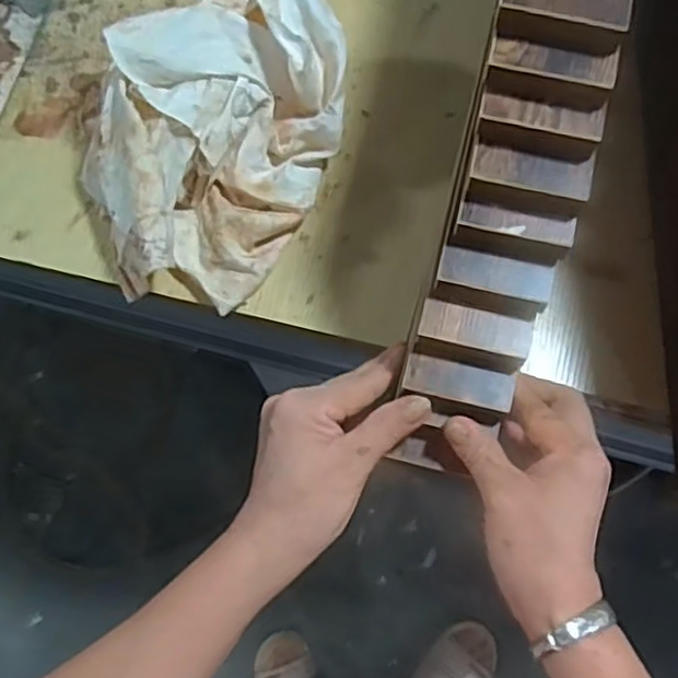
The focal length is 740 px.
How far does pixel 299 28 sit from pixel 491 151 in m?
0.23

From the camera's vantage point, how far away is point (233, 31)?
0.53 metres

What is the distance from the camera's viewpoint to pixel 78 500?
1.41m

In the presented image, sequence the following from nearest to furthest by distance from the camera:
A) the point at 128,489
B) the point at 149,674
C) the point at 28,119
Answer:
the point at 149,674 → the point at 28,119 → the point at 128,489

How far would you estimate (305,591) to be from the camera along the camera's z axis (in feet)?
4.20

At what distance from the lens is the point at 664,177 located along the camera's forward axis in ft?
1.72

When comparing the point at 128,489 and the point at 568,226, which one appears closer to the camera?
the point at 568,226

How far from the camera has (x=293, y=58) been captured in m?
0.52

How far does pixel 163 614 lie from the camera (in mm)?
360

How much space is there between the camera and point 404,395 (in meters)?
0.40

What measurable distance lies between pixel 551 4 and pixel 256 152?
0.25 meters

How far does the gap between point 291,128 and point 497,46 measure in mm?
223

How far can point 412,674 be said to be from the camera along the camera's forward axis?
1252 millimetres

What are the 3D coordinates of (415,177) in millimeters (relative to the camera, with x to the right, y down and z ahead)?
(61, -122, 564)

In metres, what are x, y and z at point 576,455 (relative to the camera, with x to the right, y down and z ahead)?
(0.123, 0.060, 0.367)

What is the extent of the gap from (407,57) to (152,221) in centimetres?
25.7

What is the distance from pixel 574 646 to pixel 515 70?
0.28 m

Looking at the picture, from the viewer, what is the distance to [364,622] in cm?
128.1

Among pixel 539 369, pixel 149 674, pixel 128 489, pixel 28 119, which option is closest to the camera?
pixel 149 674

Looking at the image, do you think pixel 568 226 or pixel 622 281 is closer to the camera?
pixel 568 226

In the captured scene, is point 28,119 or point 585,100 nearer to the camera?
point 585,100

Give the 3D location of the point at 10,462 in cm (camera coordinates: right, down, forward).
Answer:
(-59.1, 22.7, 138.1)

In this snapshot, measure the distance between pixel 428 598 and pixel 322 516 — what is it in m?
1.00
